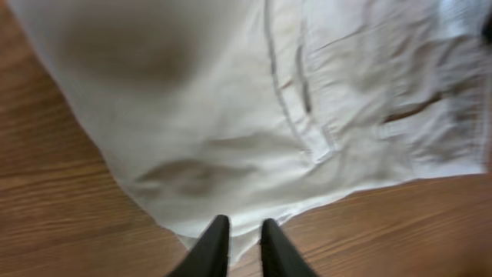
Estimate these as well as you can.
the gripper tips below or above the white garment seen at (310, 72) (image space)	below
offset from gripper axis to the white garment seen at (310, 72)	right 5.0 cm, up 3.3 cm
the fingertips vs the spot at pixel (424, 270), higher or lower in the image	higher
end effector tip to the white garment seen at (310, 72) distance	14.4 cm
